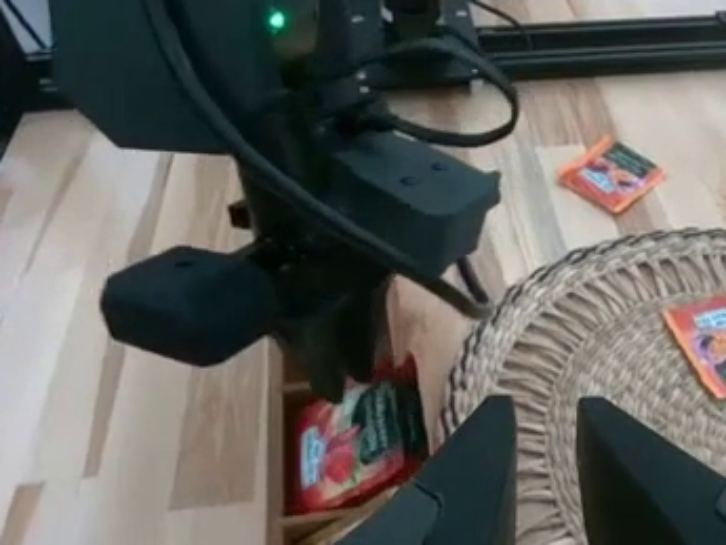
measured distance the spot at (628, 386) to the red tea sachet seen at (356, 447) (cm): 18
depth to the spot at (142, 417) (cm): 44
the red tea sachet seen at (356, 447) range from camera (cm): 34
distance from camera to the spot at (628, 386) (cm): 41
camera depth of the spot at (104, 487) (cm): 41
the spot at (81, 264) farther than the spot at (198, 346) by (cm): 28
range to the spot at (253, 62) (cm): 20
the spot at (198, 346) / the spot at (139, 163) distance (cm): 40
